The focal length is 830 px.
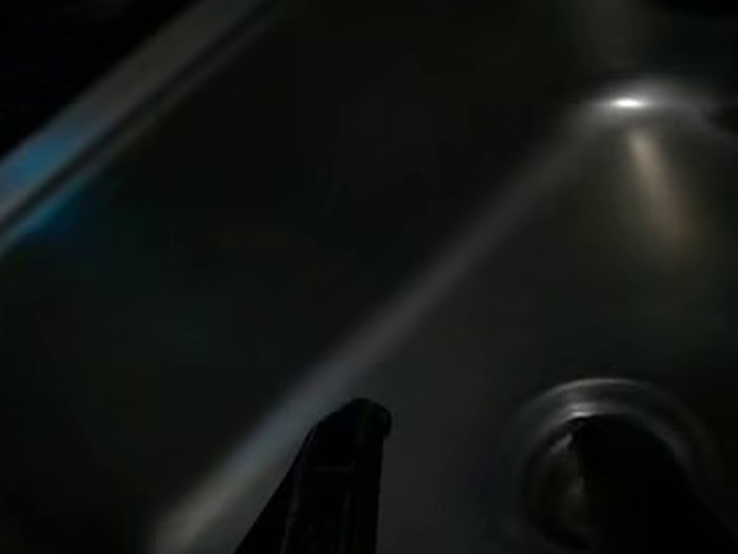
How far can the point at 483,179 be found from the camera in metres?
0.472

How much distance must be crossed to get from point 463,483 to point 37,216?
232mm

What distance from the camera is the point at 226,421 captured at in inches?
16.84

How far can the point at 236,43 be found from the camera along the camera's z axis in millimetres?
369

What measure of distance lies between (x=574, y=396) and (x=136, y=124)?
246mm

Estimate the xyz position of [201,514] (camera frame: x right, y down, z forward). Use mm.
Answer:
(-88, 124, 427)

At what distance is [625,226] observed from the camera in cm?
45.6

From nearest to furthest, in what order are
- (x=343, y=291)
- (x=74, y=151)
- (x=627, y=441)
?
(x=627, y=441) < (x=74, y=151) < (x=343, y=291)

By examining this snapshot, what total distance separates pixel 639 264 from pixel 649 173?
0.060 m

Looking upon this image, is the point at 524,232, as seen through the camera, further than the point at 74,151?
Yes

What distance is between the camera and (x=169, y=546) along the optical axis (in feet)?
1.374

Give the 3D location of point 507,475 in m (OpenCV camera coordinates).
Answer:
(0.069, 0.099, 0.401)

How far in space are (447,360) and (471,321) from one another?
2.6 centimetres

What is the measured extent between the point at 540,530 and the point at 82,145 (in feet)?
0.881

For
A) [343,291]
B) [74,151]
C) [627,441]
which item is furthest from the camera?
[343,291]

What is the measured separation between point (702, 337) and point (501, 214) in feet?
0.444

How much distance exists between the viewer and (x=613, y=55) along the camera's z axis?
0.472 metres

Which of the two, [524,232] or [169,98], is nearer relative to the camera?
[169,98]

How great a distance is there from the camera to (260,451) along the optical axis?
1.426 ft

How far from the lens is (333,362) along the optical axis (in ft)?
1.479

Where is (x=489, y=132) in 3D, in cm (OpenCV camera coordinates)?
(6.8, -8.1, 46.4)

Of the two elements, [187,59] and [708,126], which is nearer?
[187,59]

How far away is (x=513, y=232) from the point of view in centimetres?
47.6
